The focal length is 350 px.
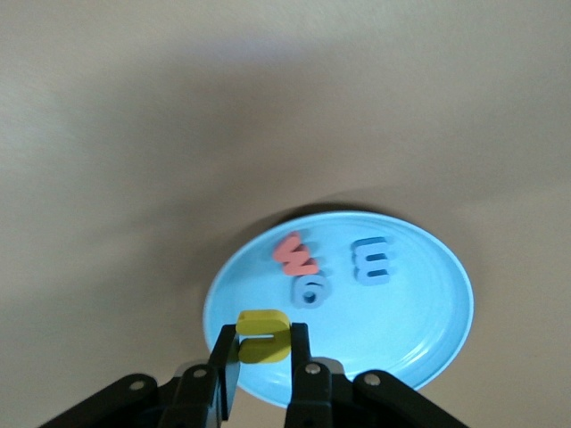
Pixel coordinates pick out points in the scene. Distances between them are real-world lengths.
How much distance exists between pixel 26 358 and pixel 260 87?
1.018 feet

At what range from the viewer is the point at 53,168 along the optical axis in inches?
8.77

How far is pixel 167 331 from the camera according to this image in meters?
0.288

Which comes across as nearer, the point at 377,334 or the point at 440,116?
the point at 440,116

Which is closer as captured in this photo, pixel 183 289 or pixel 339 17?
pixel 339 17

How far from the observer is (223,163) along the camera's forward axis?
0.729 feet

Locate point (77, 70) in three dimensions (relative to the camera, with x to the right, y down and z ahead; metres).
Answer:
(-0.121, -0.083, 0.196)

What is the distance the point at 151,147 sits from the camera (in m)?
0.217

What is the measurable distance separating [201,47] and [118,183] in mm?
103

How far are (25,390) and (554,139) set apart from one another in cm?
47.6

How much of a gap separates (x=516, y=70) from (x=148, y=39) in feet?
0.687

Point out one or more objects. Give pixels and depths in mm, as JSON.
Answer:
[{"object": "small yellow letter", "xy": [278, 339], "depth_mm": 144}, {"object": "mid-blue plate", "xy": [418, 294], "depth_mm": 265}, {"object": "blue letter", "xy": [309, 291], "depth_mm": 265}, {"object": "red letter", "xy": [295, 256], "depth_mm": 243}]

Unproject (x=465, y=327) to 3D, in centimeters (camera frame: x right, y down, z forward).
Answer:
(13.2, 8.4, 25.5)

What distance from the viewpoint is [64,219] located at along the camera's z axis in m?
0.240

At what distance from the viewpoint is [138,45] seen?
0.191m

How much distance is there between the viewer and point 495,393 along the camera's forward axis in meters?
0.328

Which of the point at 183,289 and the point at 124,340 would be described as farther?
the point at 124,340

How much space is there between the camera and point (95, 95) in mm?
203
